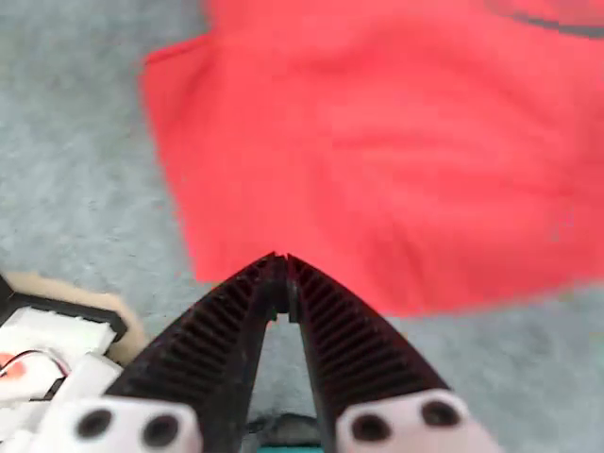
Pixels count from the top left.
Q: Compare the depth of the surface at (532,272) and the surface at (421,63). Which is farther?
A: The surface at (532,272)
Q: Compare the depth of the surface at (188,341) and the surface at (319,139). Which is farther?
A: The surface at (319,139)
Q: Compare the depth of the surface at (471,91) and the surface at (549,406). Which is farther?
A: The surface at (549,406)
